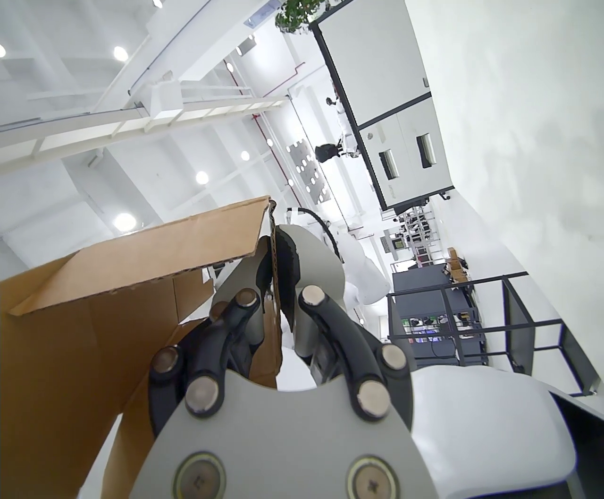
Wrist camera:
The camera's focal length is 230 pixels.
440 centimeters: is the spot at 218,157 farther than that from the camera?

yes

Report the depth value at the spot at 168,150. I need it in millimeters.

I'd say 4865 millimeters.

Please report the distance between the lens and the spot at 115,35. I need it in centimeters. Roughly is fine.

About 420 centimeters from the camera.

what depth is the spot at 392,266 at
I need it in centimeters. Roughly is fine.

About 679 centimeters.

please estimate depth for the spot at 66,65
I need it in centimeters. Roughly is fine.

Approximately 377 centimeters.

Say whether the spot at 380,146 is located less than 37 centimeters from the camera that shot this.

no

